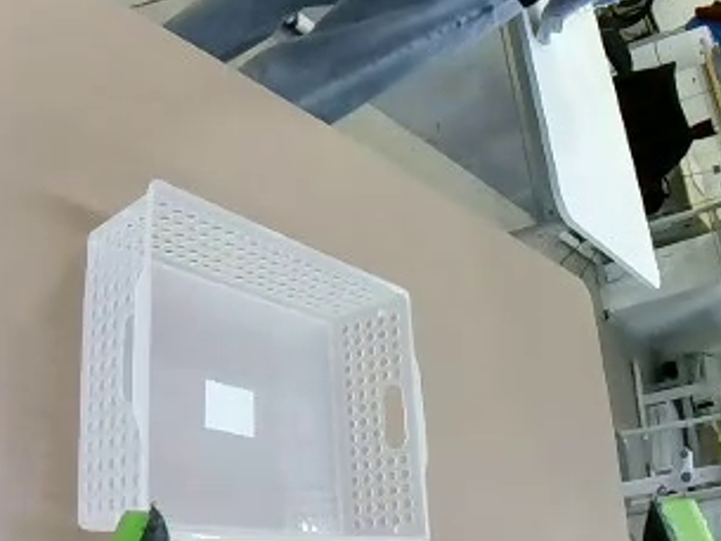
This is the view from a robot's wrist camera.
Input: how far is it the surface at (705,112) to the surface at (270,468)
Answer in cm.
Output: 381.7 cm
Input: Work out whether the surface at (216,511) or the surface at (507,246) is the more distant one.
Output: the surface at (507,246)
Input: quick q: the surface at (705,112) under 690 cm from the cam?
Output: yes
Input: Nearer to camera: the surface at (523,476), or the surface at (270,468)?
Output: the surface at (270,468)
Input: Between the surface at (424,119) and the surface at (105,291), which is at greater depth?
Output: the surface at (424,119)
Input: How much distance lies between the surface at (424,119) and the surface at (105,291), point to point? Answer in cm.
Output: 231.2 cm
